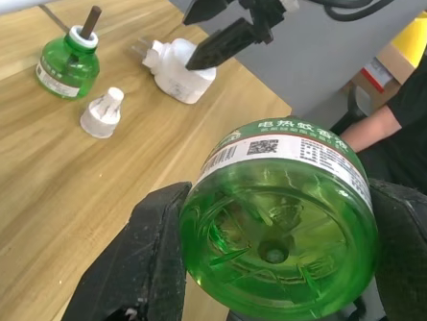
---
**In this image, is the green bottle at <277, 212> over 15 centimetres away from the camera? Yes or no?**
no

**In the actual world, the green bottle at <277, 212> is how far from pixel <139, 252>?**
3.0 centimetres

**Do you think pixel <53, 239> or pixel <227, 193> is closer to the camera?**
pixel <227, 193>

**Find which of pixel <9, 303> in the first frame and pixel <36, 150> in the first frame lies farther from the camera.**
pixel <36, 150> in the first frame

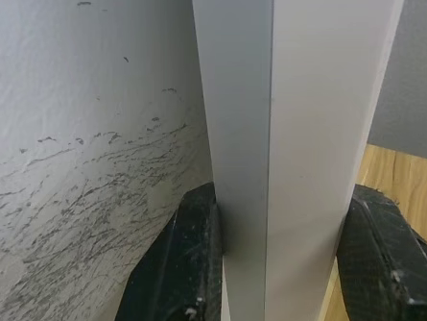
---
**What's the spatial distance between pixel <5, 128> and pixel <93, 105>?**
1.9 centimetres

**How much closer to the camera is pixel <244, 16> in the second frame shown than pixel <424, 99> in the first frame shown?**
88.1 centimetres

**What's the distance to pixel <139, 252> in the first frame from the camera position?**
6.8 centimetres

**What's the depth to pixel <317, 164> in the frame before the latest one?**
7.7 centimetres

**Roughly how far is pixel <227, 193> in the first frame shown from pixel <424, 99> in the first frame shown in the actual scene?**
102.9 centimetres

